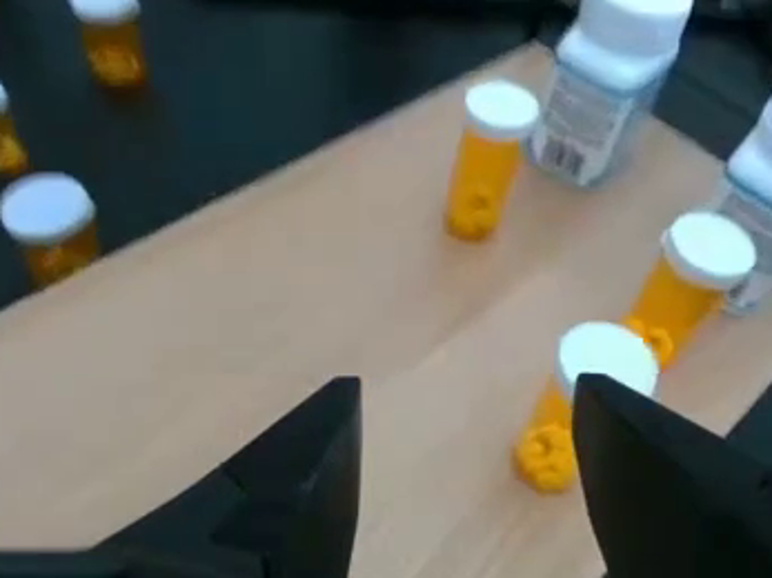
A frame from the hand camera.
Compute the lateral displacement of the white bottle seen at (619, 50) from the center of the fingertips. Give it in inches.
2.9 inches to the right

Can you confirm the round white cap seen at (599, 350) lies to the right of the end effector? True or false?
true

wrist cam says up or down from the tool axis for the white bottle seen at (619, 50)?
up

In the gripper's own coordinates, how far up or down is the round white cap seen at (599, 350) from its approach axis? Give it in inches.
1.1 inches down

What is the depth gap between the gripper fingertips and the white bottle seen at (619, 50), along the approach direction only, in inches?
7.4 inches

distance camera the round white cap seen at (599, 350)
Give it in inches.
7.4 inches

